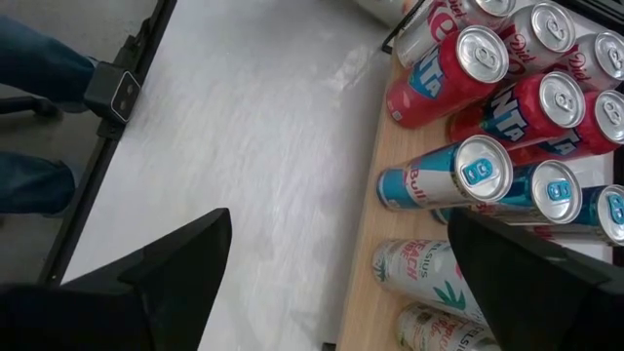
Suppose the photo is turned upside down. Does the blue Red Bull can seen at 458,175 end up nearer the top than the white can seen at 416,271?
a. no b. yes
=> a
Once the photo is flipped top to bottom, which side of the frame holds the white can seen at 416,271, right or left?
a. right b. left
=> a
